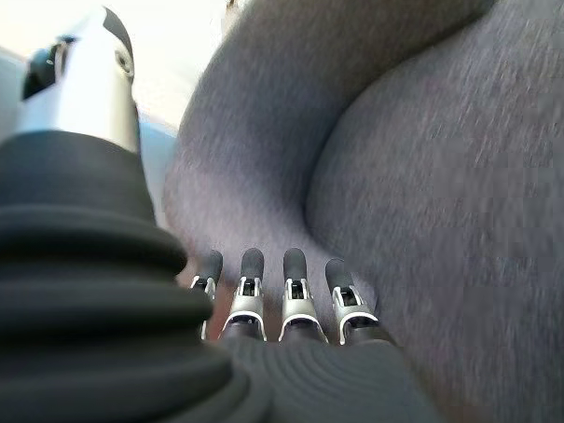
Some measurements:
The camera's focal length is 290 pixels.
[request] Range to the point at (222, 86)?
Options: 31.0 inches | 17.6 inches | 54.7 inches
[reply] 31.0 inches
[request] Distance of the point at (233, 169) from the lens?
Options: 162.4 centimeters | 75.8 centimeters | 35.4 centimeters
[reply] 75.8 centimeters
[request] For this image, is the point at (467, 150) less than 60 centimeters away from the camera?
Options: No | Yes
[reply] Yes
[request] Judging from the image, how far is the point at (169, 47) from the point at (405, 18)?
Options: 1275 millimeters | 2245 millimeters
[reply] 1275 millimeters
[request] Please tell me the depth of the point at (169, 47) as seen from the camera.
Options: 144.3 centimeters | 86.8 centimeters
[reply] 144.3 centimeters
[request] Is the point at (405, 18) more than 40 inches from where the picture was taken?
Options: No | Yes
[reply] No
